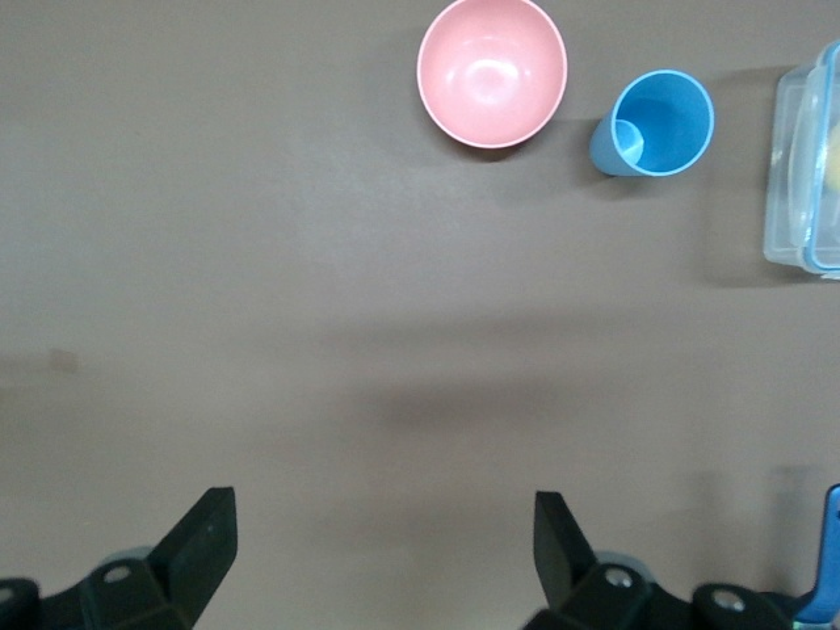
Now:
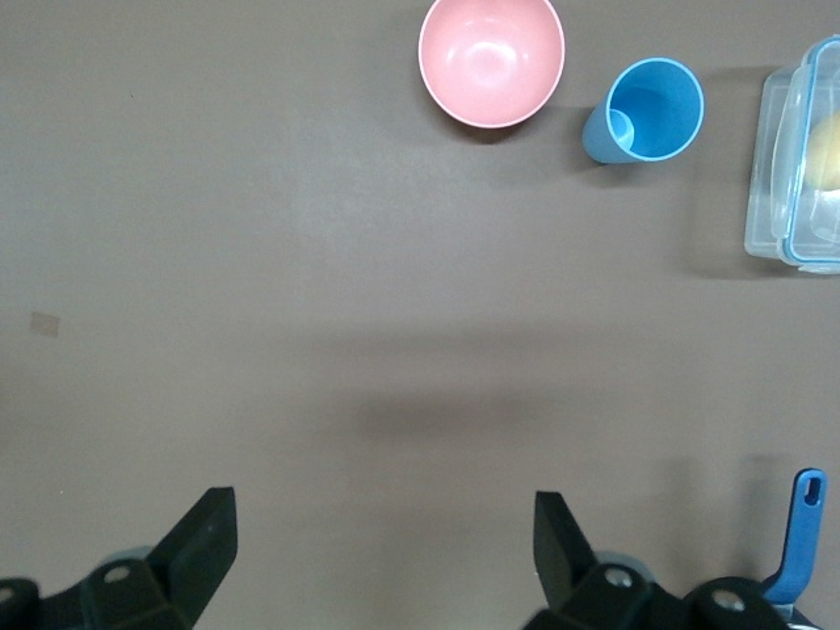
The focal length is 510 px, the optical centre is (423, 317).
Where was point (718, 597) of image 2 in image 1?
on the gripper
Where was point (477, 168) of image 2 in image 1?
[482, 187]
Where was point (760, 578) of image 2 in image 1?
[794, 595]
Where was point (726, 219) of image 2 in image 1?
[743, 227]
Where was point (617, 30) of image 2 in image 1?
[621, 39]
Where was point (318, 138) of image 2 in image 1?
[321, 164]
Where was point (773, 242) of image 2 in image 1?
[794, 249]
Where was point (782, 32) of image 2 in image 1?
[795, 30]
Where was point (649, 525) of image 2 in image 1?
[674, 542]
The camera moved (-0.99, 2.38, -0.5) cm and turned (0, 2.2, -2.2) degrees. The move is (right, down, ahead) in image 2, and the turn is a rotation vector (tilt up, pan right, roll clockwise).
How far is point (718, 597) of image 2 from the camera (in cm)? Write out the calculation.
Match in image 1: it moves with the camera, so can't triangulate
Depth ~ 9.6 cm
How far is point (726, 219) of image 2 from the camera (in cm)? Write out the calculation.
Match in image 1: (743, 227)
Lens distortion: small
Corrected for the turn = (743, 227) rotated by (0, -2.2, 2.2) degrees = (719, 241)
Shift in y = 241 - 219 = 22 px
Pixels from centre = 241 - 317 = -76 px
Depth = (focal length * move down - pixels from centre * move ahead) / shift = (510 * 2.38 - (-76) * (-0.5)) / 22 = (1213.8 - 38) / 22 = 1175.8 / 22 = 53.4 cm
